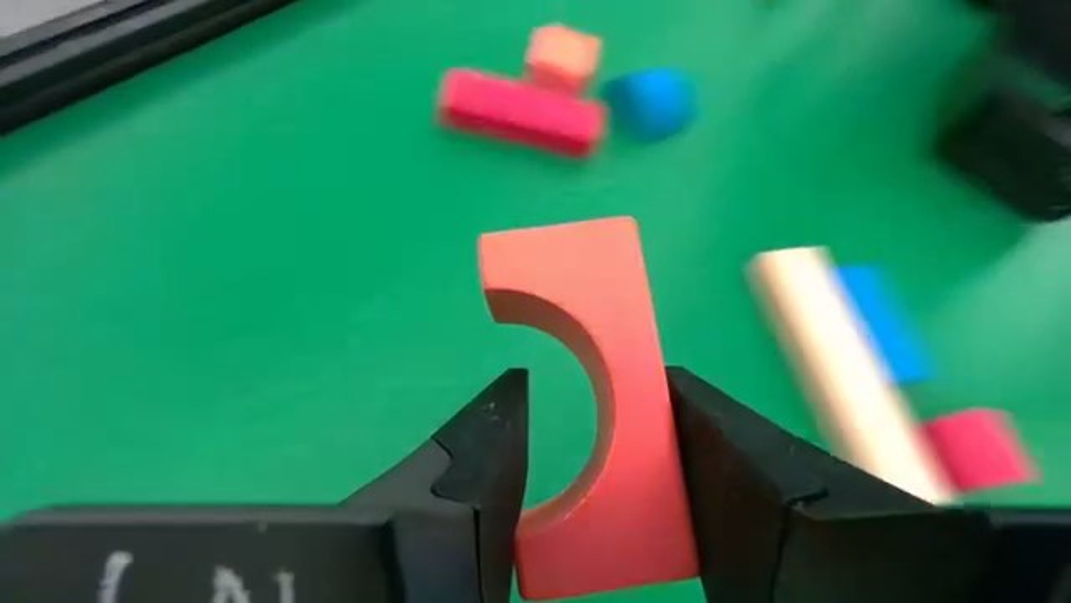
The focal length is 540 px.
| the red block at 492,106 real width | 0.027 m |
| the blue block at 648,94 width (real) | 0.044 m |
| length of the red block at 492,106 | 0.078 m |
